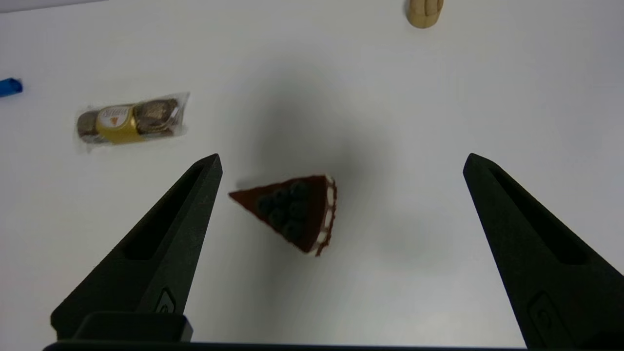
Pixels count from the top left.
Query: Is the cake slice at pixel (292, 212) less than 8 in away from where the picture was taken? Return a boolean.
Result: false
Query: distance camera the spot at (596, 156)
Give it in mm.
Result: approximately 287 mm
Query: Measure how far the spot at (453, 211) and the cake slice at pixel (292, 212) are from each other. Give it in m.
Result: approximately 0.152 m
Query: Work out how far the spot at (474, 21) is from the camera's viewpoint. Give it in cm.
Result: approximately 33.1 cm
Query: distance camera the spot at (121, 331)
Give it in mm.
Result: approximately 59 mm
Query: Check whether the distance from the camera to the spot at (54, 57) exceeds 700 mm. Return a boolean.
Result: false
